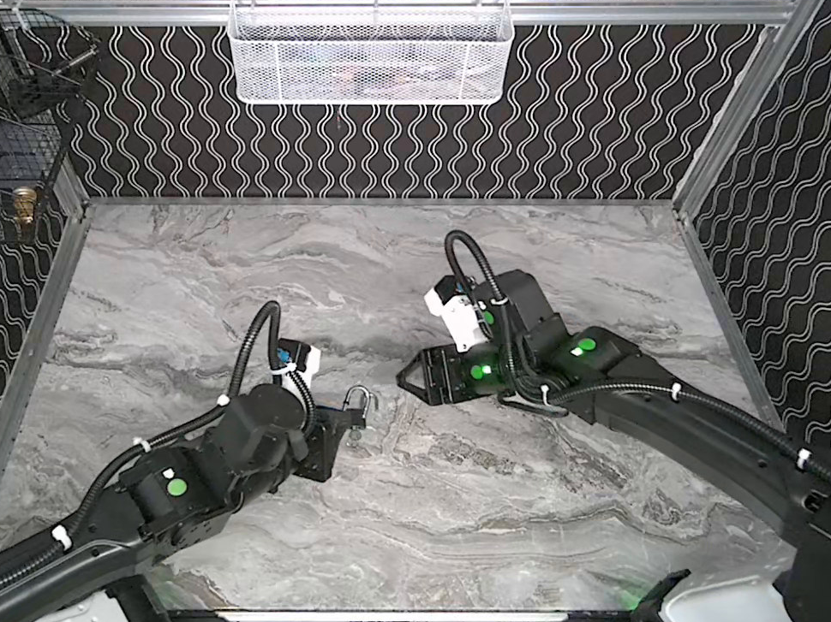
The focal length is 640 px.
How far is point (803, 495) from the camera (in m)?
0.44
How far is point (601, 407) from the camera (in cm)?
57.7
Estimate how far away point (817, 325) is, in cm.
91.0
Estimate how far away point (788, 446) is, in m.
0.47
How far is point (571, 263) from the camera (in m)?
1.15
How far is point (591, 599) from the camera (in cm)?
80.4
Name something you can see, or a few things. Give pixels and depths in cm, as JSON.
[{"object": "black wire basket", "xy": [2, 107], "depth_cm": 101.5}, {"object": "white wire mesh basket", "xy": [371, 38], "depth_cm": 60.2}, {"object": "brass padlock in basket", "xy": [25, 197], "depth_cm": 82.8}]
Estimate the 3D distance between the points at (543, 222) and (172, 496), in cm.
87.7
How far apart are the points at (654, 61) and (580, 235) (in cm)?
31.6
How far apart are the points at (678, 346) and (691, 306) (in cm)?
9.3
